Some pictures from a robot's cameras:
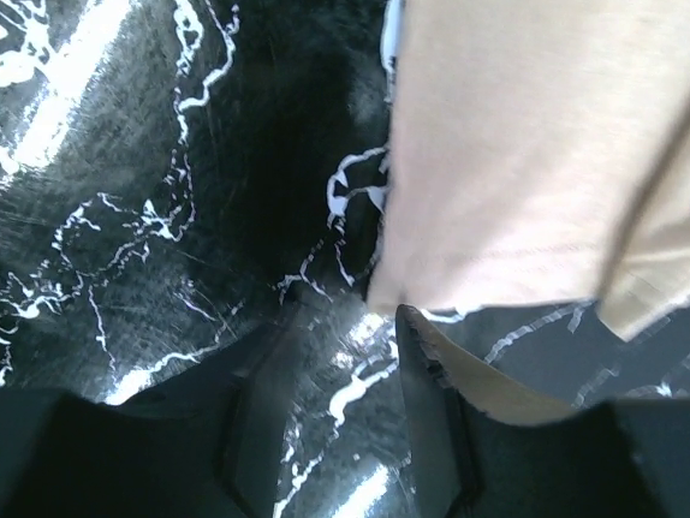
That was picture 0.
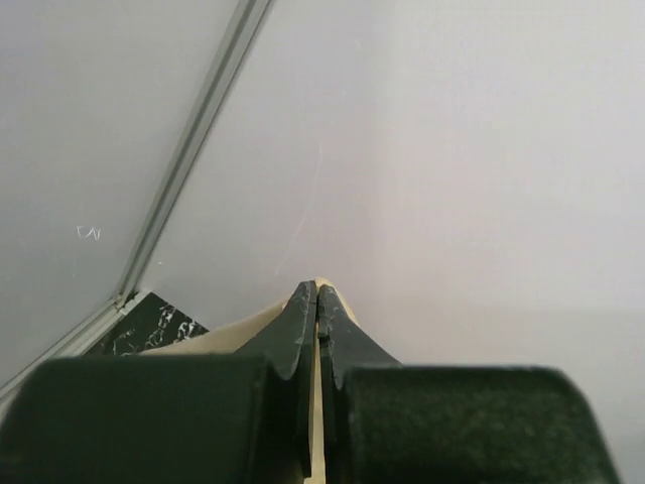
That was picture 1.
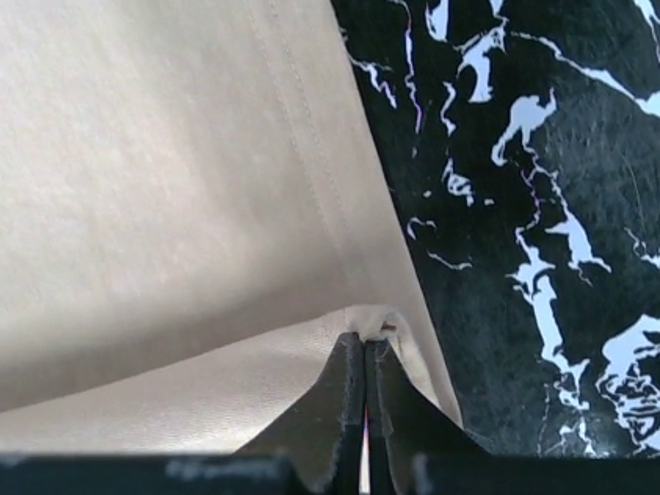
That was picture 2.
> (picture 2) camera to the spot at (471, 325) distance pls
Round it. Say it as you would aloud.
nineteen centimetres
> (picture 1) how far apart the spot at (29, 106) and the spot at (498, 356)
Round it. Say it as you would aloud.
seventy-four centimetres
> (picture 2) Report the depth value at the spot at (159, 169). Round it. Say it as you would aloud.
nineteen centimetres
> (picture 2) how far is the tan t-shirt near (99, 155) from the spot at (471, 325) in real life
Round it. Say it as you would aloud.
twelve centimetres
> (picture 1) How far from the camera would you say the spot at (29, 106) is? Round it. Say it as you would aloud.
thirty-one centimetres
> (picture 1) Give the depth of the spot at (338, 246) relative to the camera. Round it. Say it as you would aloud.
sixty-seven centimetres
